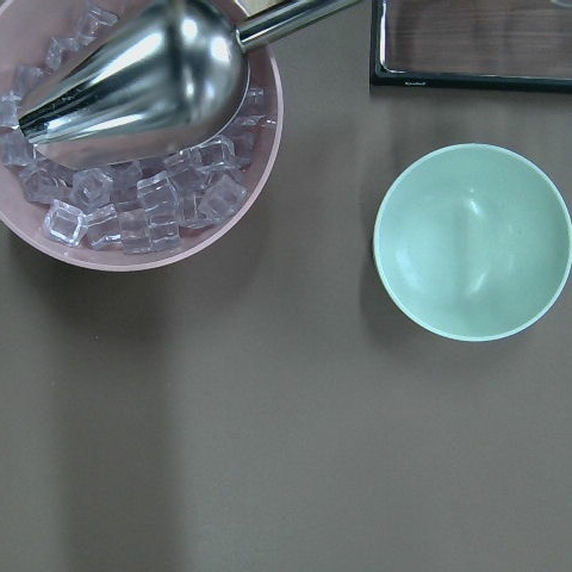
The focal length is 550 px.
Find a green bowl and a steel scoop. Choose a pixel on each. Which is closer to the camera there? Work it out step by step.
Green bowl: at (474, 235), depth ≈ 42.1 cm
Steel scoop: at (162, 86), depth ≈ 32.4 cm
Comparison: 32.4 < 42.1
Closer to the camera: steel scoop
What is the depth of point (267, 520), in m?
0.422
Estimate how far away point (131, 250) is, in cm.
38.0
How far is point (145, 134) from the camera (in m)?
0.339
